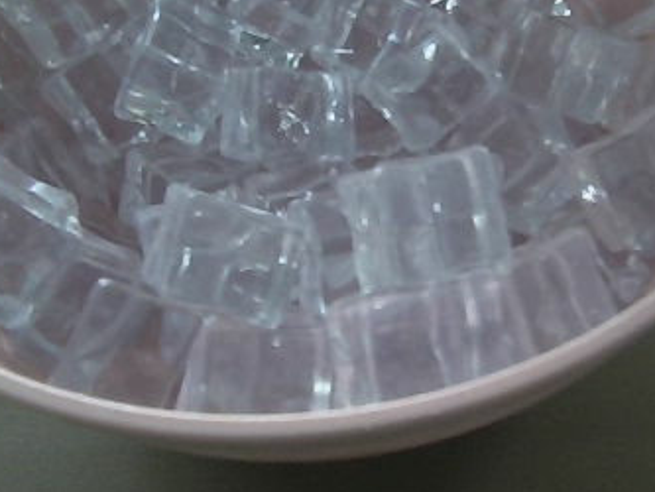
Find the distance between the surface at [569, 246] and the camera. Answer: 155 millimeters
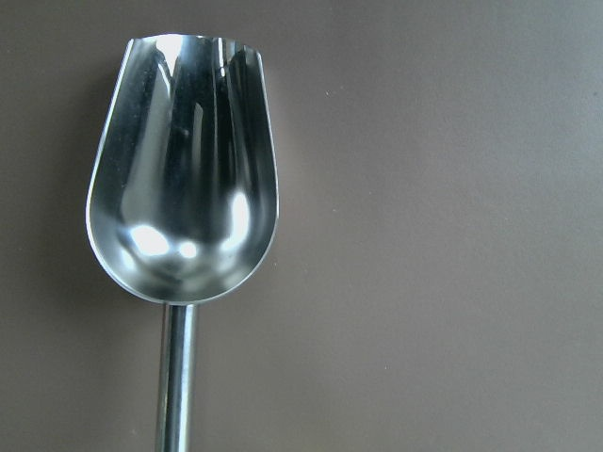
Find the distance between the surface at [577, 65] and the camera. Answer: 257 millimeters
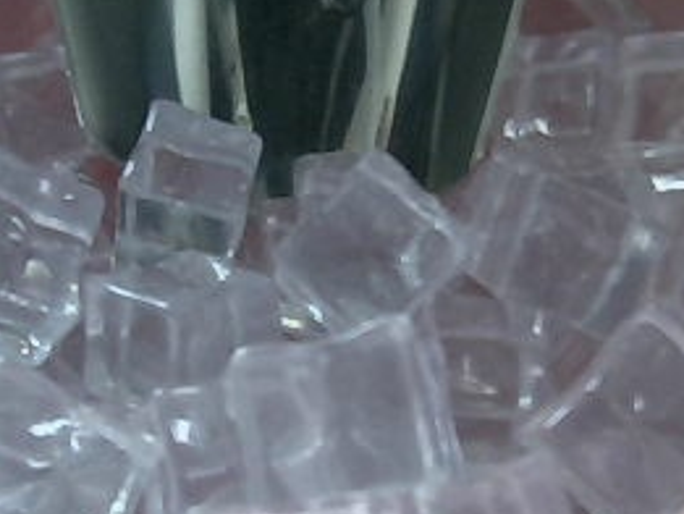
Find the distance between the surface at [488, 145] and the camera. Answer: 209 millimeters
